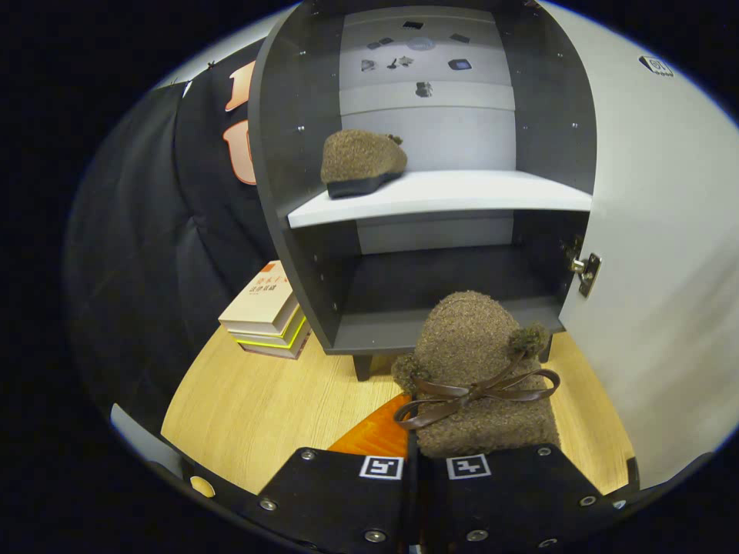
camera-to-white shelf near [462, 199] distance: 20.7cm
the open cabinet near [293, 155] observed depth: 24.3cm
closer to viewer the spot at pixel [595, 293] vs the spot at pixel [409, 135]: The spot at pixel [595, 293]
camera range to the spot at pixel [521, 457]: 5.0cm
